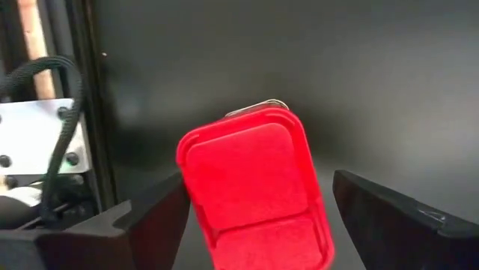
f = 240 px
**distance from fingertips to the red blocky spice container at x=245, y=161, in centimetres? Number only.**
2.7

